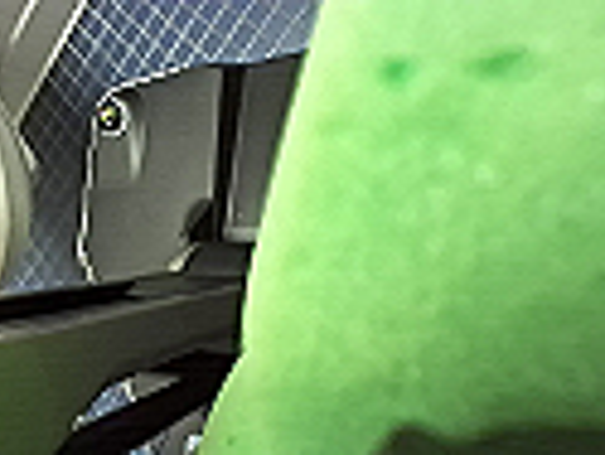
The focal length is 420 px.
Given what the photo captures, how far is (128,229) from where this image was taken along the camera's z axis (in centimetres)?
55.9

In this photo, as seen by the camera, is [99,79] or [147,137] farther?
[99,79]

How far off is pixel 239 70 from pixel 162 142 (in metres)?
0.142

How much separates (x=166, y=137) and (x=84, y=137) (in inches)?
21.45

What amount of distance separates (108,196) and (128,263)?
0.108 m

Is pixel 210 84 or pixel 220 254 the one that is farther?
pixel 210 84

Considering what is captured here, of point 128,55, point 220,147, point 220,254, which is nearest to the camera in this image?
point 220,254

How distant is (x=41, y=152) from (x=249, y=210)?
80.2cm

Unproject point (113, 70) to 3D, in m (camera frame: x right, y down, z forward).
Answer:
(-0.437, -0.364, 0.951)

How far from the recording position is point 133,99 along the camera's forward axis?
1.916ft

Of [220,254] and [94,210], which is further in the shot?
[94,210]

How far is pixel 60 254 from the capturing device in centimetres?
100.2

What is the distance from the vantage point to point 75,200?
3.229 feet

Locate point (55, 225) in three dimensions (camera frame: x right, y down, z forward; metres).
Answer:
(-0.615, -0.006, 1.010)

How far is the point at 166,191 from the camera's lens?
21.27 inches

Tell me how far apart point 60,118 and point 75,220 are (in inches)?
10.16

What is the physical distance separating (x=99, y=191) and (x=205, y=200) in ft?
0.640

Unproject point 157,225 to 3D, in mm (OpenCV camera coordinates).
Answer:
(-189, -3, 539)

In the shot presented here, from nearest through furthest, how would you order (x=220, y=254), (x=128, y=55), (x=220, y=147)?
(x=220, y=254), (x=220, y=147), (x=128, y=55)

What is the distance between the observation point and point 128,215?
1.848 feet

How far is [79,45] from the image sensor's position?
3.202ft

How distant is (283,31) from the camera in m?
0.793

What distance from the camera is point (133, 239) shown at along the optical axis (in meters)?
0.554
